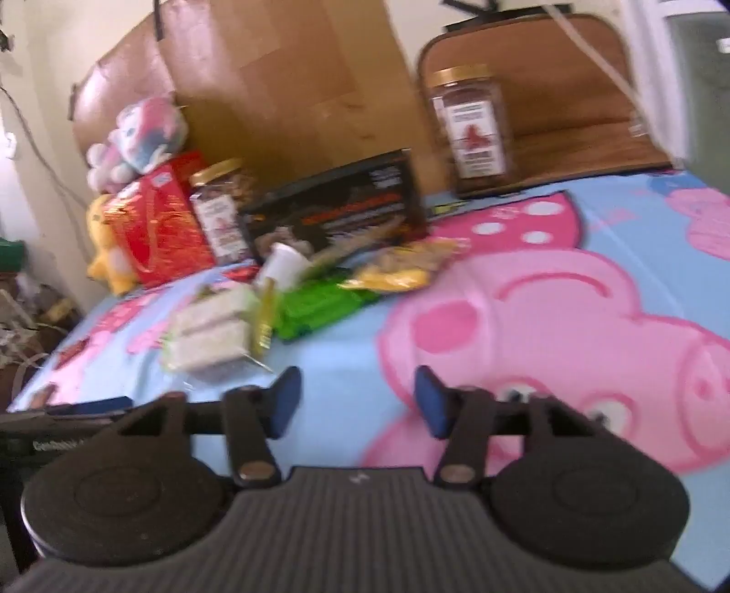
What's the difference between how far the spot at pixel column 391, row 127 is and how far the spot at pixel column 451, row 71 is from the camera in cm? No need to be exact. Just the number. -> 14
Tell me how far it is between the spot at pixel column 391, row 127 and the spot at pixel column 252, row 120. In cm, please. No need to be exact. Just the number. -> 23
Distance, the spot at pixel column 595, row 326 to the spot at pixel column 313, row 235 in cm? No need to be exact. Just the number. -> 27
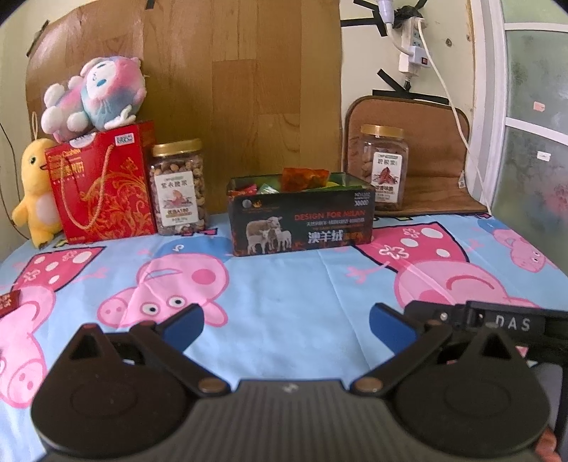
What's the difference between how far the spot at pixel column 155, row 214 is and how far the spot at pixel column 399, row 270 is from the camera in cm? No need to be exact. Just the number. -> 9
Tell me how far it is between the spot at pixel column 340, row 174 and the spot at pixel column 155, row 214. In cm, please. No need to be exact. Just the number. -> 32
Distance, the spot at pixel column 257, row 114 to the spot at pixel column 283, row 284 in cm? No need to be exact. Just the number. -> 35
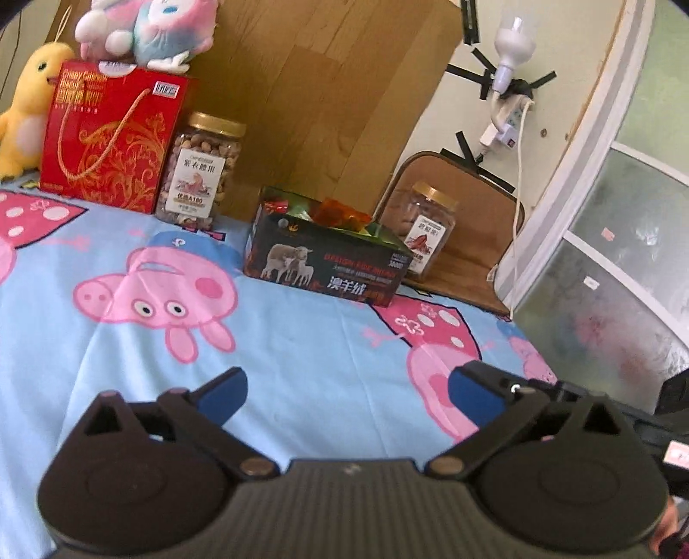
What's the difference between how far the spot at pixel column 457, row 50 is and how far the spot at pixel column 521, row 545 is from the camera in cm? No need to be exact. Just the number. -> 41
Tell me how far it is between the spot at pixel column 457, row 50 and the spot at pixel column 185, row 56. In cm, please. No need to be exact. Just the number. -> 46
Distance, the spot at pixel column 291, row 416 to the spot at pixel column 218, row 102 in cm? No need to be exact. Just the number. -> 47
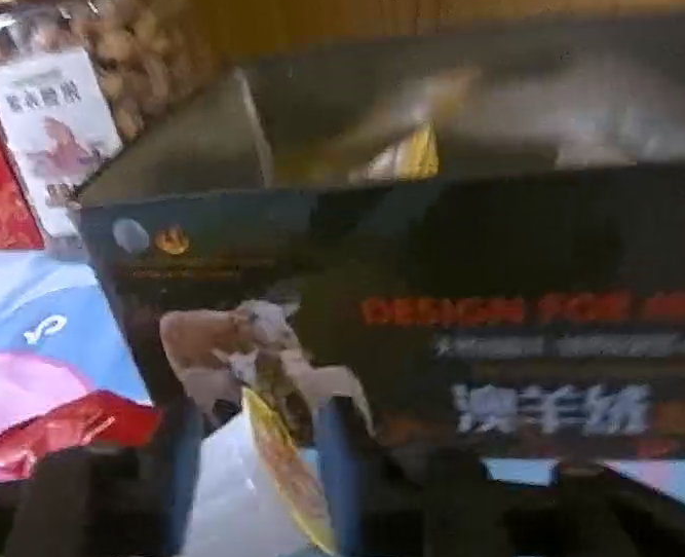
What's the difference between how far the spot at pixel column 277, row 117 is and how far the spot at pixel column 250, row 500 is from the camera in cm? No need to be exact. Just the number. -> 13
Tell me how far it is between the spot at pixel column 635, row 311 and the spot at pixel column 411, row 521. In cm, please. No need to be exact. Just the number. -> 9
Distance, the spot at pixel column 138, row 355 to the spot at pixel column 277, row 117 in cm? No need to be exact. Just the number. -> 12
